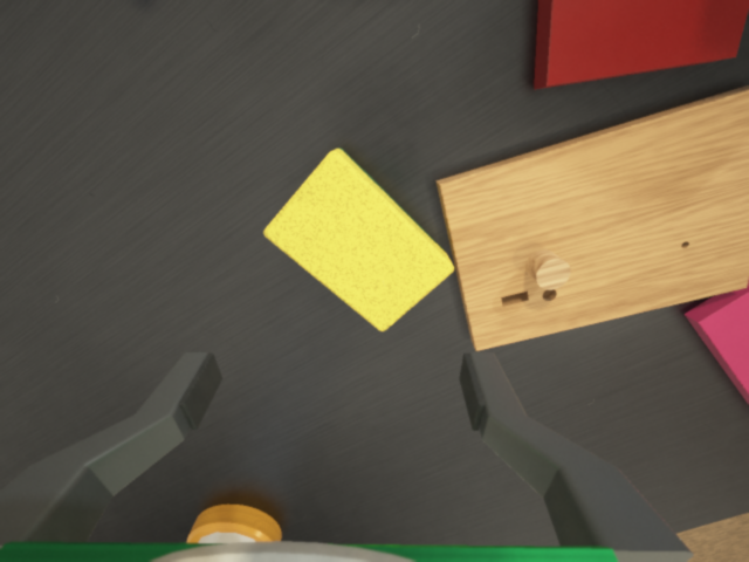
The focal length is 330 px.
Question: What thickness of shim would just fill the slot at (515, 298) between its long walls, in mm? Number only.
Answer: 7

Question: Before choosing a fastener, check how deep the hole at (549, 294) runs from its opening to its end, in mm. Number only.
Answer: 7

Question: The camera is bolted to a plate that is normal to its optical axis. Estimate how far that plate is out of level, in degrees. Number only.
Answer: 25

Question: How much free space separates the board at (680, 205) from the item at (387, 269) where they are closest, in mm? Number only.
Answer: 4

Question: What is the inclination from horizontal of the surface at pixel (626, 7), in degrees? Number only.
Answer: 0

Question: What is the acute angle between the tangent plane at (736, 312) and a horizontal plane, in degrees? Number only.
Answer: 0

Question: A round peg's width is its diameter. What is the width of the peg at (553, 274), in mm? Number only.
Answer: 19

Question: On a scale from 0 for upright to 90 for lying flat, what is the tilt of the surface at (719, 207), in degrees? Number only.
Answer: 90

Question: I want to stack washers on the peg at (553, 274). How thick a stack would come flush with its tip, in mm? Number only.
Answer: 16

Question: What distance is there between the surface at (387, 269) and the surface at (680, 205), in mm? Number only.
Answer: 173

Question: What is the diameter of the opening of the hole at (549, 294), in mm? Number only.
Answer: 9

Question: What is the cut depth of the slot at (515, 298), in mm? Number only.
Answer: 11

